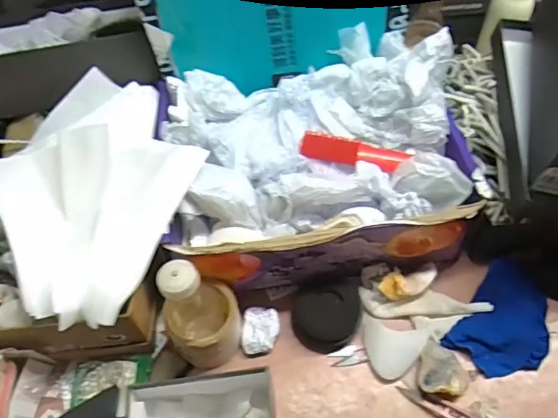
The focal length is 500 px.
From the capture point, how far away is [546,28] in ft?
2.022

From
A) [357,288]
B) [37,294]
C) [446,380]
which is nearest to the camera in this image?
[37,294]

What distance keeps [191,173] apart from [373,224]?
0.231 m

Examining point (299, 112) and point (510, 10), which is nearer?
point (299, 112)

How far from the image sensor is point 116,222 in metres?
0.609

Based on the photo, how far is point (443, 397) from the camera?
0.588m

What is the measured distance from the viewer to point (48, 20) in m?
0.726

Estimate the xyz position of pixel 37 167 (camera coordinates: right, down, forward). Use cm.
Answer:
(-30.8, -5.3, 64.6)

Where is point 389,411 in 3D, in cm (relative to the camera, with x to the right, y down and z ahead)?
(13.5, 24.6, 59.7)

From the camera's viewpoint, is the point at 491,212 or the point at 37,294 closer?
the point at 37,294

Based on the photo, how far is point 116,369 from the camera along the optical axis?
63.6 centimetres

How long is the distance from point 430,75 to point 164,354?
0.517 m

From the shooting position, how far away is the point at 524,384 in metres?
0.598

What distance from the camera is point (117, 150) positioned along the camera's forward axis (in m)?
0.659

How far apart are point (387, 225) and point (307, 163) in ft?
0.468

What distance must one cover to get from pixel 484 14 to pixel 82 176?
69.9 cm

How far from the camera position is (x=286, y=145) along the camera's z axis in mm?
688

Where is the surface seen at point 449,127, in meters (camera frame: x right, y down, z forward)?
(0.226, -0.108, 0.647)

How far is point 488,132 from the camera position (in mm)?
658

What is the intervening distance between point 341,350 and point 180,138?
1.162ft

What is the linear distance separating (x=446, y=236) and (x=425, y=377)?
0.177 m

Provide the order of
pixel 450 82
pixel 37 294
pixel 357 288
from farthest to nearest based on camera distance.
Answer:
pixel 450 82
pixel 357 288
pixel 37 294
